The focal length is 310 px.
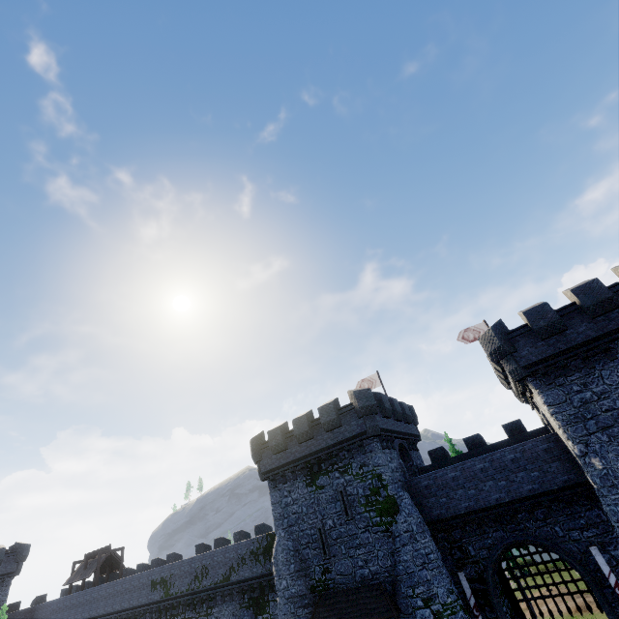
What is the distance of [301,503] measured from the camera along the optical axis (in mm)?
22406

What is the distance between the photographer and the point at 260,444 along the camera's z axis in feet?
84.3

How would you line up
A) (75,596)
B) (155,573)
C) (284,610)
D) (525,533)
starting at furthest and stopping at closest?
(75,596), (155,573), (284,610), (525,533)

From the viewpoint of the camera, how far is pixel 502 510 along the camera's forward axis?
1834 cm

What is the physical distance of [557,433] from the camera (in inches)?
715

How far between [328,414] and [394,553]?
28.8ft

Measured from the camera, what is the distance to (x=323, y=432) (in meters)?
22.9

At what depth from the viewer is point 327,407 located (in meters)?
22.9

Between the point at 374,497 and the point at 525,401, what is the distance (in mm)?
13847

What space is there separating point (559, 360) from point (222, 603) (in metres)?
31.7

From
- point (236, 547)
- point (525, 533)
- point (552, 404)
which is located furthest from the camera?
point (236, 547)

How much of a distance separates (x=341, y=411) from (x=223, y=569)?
60.6 feet

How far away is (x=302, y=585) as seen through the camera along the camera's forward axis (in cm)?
2011

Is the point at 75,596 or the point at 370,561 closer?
the point at 370,561

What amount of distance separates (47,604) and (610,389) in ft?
205

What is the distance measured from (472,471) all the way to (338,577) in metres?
10.8

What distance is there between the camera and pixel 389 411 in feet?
78.1

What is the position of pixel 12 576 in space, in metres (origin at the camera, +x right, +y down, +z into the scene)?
(-37.06, 33.32, 38.56)

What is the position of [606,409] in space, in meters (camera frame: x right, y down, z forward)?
(14.80, 4.98, 15.40)

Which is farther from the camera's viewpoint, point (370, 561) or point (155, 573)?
point (155, 573)

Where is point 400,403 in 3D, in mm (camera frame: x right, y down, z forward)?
(8176, 8436, 27688)

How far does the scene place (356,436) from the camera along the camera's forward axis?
2148 centimetres

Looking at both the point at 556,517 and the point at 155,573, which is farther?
the point at 155,573
